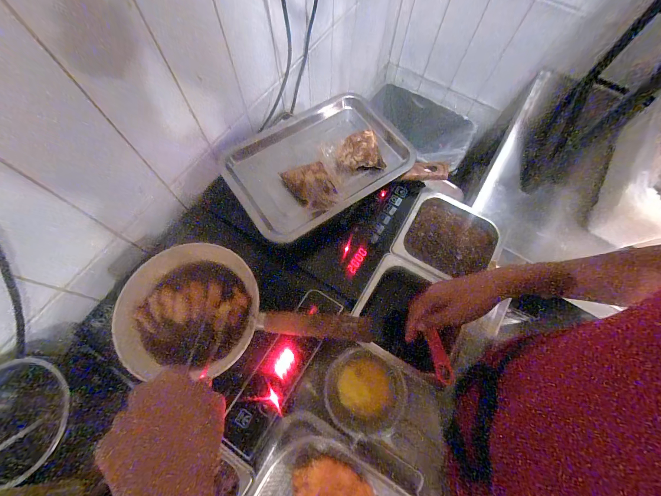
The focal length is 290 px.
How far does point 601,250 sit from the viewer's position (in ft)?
1.89

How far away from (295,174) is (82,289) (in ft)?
1.23

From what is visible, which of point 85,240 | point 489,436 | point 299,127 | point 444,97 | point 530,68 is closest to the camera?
point 489,436

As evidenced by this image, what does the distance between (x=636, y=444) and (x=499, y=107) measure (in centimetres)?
97.3

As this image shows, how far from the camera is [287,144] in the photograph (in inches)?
20.89

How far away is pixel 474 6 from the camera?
0.77 metres

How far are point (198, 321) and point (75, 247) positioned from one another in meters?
0.21

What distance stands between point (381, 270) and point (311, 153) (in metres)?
0.26

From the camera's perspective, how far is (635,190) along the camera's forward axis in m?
0.54

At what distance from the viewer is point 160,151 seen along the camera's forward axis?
0.44m

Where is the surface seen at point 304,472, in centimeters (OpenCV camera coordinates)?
(-3.6, 30.9, 39.3)

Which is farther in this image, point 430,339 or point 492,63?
point 492,63

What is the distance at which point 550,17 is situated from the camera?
706 millimetres

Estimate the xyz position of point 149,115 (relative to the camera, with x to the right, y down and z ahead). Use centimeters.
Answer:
(-25.1, -18.4, 39.7)

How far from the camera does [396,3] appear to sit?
83.8 cm

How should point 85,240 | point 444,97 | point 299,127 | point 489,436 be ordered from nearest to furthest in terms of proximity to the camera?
point 489,436, point 85,240, point 299,127, point 444,97

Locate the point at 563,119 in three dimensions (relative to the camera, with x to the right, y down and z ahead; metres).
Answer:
(0.580, -0.320, 0.710)

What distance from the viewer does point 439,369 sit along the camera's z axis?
16.83 inches

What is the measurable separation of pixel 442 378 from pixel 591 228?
48.2 centimetres

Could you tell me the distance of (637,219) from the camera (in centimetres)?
55.0

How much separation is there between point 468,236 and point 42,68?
0.63m

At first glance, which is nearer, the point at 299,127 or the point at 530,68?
the point at 299,127

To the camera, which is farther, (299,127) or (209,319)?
(299,127)
